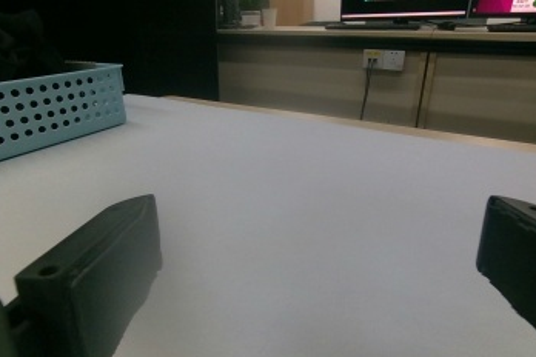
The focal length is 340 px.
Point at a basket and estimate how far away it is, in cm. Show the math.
Location: (37, 111)
Endpoints: (32, 78), (47, 146)
Apparent size = √((47 − 32)² + (146 − 78)²) = 70 px
Real size ≈ 8.0 cm
Depth = focal length × real size / apparent size = 340 × 8.0 / 70 = 38.9 cm
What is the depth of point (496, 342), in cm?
16.7
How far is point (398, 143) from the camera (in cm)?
41.9
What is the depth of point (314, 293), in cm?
19.8
